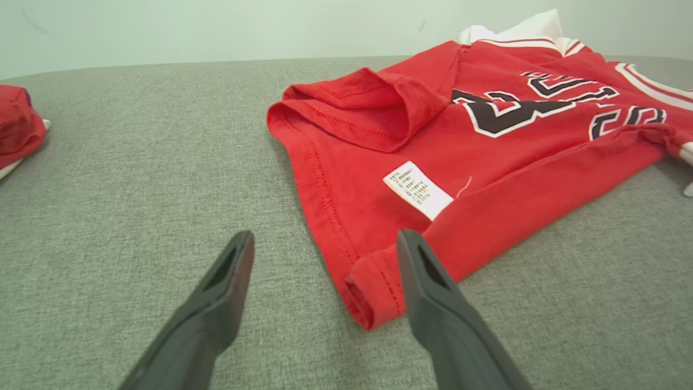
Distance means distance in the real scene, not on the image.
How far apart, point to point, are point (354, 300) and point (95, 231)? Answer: Roughly 13.8 centimetres in a straight line.
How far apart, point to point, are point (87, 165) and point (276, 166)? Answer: Roughly 12.0 centimetres in a straight line.
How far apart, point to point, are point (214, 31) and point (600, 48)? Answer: Roughly 69.4 centimetres in a straight line.
